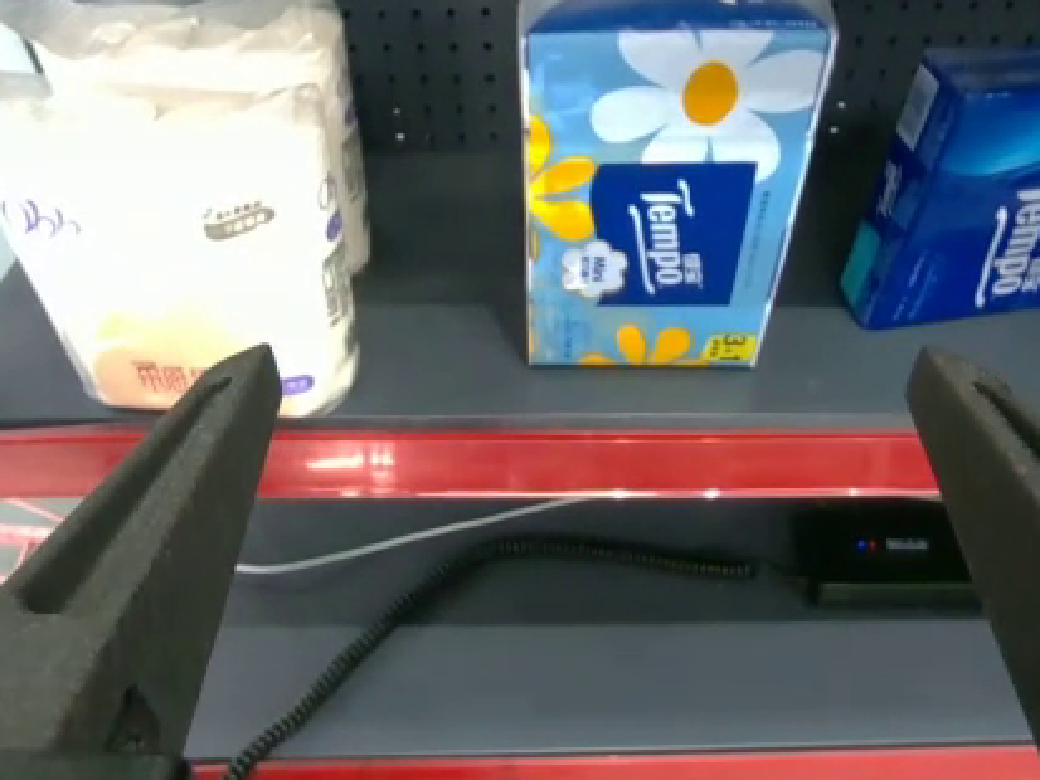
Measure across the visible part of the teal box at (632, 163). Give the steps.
Physical size ≈ 13.1 cm
Opposite edges: (524, 165), (806, 160)
Apparent size = √((806 − 524)² + (165 − 160)²) = 282 px
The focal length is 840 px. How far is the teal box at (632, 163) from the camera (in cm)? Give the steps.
Depth = focal length × physical size ÷ apparent size = 840 × 13.1 ÷ 282 = 39.0 cm
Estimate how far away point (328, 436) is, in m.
0.459
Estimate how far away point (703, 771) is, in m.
0.714
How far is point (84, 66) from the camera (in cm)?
42.8
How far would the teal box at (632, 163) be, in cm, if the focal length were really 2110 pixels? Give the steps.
Depth = focal length × physical size ÷ apparent size = 2110 × 13.1 ÷ 282 = 98.0 cm
